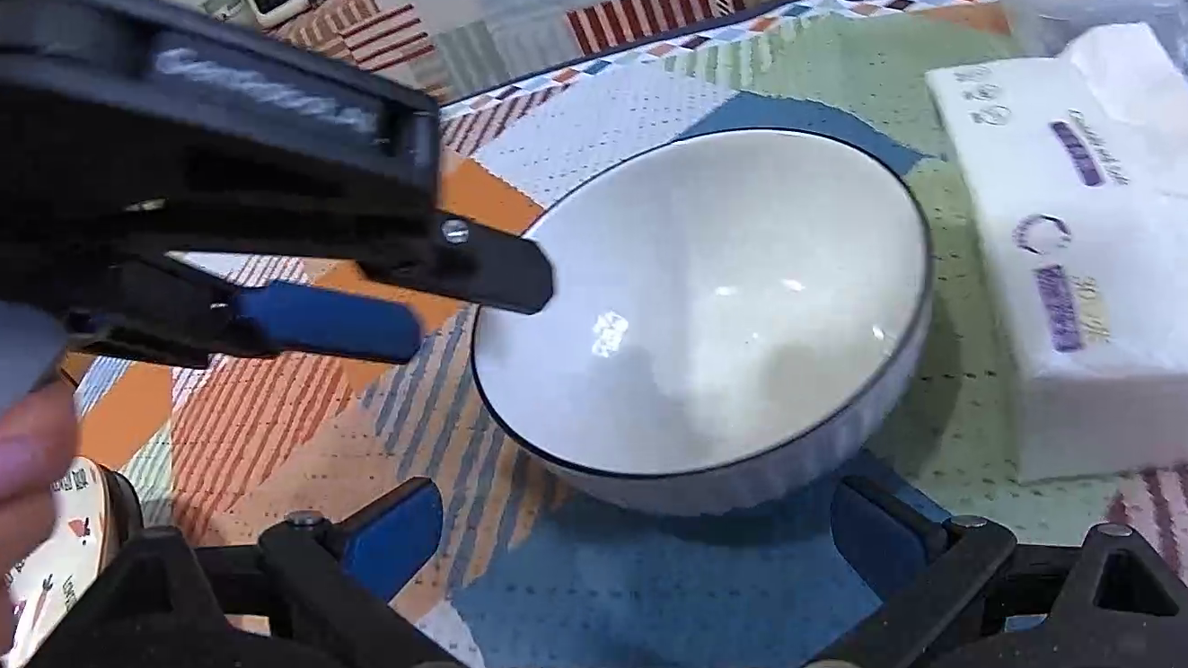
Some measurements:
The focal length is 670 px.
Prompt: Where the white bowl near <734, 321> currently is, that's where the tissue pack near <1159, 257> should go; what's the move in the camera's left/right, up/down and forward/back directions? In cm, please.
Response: left: 9.0 cm, then down: 1.4 cm, then forward: 7.4 cm

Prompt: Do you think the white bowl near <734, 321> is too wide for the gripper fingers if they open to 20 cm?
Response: no

